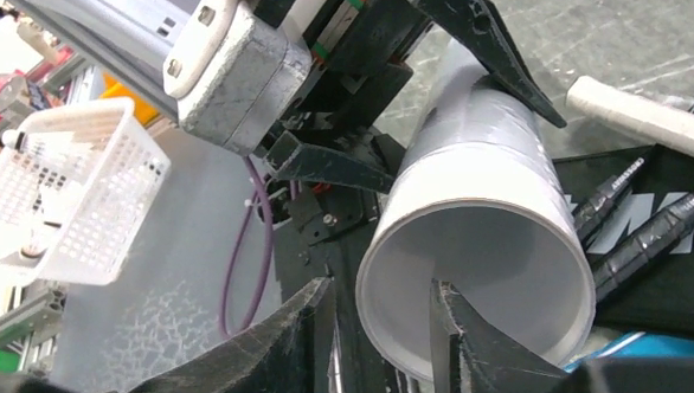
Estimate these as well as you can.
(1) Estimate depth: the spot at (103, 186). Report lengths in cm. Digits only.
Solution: 67.9
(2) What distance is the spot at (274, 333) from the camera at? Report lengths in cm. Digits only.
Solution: 10.0
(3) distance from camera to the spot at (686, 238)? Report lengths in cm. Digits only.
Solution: 32.0
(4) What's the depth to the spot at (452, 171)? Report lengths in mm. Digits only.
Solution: 147
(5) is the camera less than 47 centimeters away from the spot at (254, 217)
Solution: nope
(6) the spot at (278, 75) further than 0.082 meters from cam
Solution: yep
